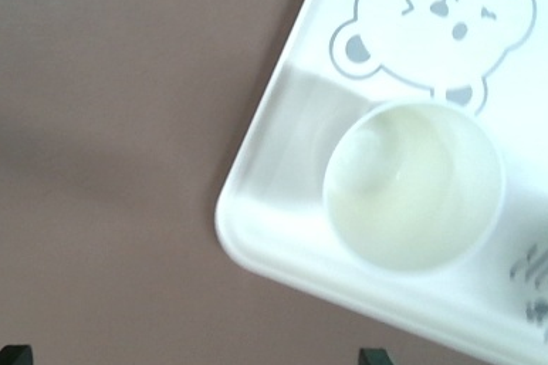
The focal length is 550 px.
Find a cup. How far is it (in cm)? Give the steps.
Position in the image: (413, 183)
Edges: (365, 117), (459, 257)
Span in pixels = sqrt((459 - 365)^2 + (257 - 117)^2) = 169 px
Real span ≈ 8.7 cm
Depth = focal length * real span / span in pixels = 550 * 8.7 / 169 = 28.3 cm
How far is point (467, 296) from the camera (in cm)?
32.3
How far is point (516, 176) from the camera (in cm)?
30.9
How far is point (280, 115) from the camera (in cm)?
29.5
